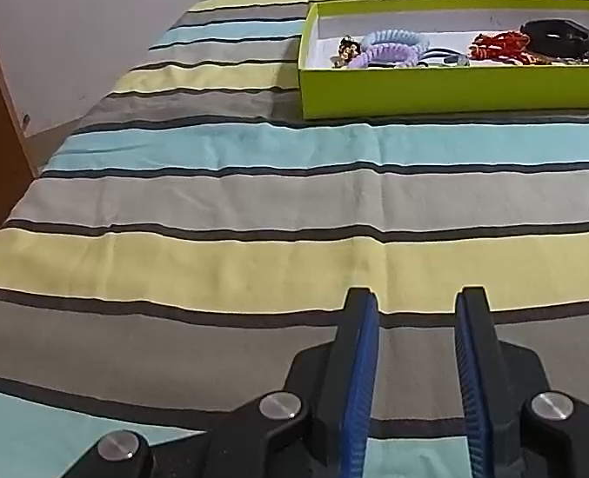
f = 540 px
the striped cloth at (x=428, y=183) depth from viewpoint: 276 millimetres
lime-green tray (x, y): (x=498, y=85)
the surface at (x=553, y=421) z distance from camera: 72 millimetres
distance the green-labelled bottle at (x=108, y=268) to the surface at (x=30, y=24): No green-labelled bottle in view
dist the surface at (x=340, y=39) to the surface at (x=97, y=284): 305 millimetres
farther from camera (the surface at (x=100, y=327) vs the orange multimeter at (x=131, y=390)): Not in the image
